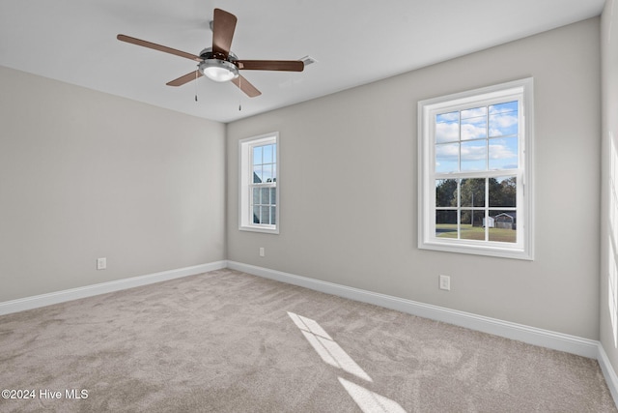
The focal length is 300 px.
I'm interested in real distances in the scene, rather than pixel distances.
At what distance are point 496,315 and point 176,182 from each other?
14.4 ft

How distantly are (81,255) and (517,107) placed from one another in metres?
4.97

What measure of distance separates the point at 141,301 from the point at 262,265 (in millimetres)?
1734

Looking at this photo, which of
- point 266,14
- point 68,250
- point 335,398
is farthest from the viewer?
point 68,250

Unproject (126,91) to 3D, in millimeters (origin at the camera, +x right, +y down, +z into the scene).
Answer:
(-2288, -1444, 3758)

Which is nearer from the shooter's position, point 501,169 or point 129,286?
point 501,169

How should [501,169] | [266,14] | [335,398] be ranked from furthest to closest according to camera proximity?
[501,169] → [266,14] → [335,398]

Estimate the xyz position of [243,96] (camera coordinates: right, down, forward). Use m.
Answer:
(-0.85, -1.43, 3.90)

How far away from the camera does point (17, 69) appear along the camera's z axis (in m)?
3.14

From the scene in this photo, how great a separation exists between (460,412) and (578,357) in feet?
4.35

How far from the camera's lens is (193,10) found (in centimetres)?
217

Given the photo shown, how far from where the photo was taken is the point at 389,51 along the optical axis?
2754 mm

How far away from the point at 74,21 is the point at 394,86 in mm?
2910

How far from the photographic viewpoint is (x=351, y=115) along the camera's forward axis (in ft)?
11.9

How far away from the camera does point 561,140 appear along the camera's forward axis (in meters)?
2.35

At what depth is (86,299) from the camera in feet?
11.7

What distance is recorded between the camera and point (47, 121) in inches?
133

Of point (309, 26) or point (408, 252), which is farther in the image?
point (408, 252)

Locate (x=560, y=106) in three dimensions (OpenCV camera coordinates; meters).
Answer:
(1.98, -0.78, 2.36)

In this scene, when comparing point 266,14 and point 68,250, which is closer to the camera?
point 266,14

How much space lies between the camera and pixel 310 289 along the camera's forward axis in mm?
3996

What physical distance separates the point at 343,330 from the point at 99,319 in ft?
7.85

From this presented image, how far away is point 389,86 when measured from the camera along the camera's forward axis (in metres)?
3.30
